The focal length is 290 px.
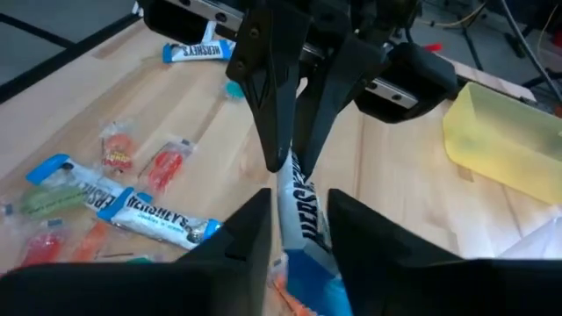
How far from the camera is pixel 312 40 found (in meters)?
0.164

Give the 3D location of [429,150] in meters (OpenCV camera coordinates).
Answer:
(0.214, -0.009, 0.406)

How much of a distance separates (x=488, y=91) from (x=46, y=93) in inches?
22.74

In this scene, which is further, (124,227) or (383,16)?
(124,227)

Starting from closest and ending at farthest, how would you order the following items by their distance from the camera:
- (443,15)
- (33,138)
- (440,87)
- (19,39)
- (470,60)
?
1. (440,87)
2. (33,138)
3. (19,39)
4. (470,60)
5. (443,15)

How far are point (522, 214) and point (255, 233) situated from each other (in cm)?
44.1

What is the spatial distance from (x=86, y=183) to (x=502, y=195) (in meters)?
0.486

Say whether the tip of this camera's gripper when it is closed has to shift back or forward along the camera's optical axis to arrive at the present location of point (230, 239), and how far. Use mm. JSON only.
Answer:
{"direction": "back", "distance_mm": 42}

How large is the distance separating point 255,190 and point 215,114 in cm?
11.4

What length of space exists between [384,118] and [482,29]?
4.479 meters

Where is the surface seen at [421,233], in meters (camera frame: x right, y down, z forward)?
(0.152, 0.082, 0.307)

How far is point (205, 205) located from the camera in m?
0.264

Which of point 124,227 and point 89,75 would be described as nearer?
point 124,227

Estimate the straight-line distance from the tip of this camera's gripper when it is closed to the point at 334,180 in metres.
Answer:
0.221

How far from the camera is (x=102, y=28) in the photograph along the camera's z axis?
1.306ft

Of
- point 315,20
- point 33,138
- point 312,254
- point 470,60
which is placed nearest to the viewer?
point 312,254

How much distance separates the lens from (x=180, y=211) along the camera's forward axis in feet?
0.831

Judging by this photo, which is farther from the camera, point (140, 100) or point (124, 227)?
point (140, 100)

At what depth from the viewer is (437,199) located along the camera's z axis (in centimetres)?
34.6

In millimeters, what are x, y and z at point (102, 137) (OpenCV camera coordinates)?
(-175, -19, 281)

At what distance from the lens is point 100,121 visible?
0.293 meters

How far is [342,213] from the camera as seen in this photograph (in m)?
0.089

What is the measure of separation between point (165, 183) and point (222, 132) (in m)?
0.092

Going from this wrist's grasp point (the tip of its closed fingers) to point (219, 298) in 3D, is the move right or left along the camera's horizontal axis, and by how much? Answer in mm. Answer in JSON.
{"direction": "left", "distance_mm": 18}

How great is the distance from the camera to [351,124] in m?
0.400

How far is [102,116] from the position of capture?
0.299m

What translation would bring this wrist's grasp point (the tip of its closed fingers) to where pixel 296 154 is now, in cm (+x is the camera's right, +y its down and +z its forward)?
(-0.3, -2.0, 3.1)
